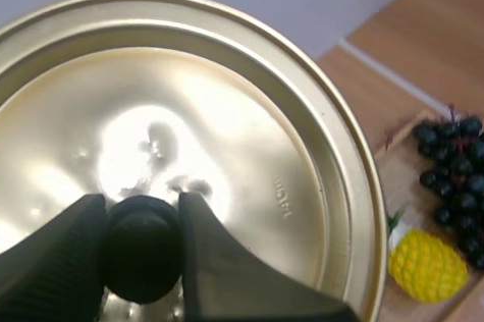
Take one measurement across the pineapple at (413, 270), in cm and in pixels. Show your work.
True size ≈ 6.1 cm
Edge pixels: (401, 288), (437, 238)
Size in pixels = √((437 − 401)² + (288 − 238)²) = 62 px
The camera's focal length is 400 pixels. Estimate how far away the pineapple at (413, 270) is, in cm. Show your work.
Distance = focal length × true size / size in pixels = 400 × 6.1 / 62 = 39.4 cm
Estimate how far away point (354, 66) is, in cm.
58.6
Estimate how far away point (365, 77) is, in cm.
57.0
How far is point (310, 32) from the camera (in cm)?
47.6
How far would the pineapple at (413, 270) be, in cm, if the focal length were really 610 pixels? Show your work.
Distance = focal length × true size / size in pixels = 610 × 6.1 / 62 = 60.0 cm
